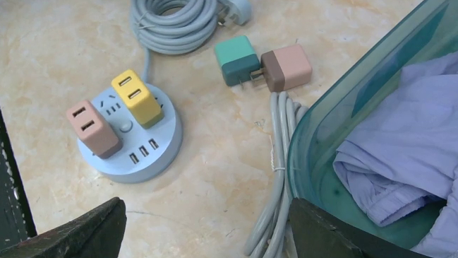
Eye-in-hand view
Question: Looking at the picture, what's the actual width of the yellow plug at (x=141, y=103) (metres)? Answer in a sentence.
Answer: My estimate is 0.024 meters.

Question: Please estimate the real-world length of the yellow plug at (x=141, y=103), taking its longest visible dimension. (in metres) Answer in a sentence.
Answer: I'd say 0.056 meters.

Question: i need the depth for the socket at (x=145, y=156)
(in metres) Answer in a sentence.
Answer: It's 0.306 meters away.

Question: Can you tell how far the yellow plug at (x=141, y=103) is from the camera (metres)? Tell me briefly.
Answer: Estimated at 0.280 meters.

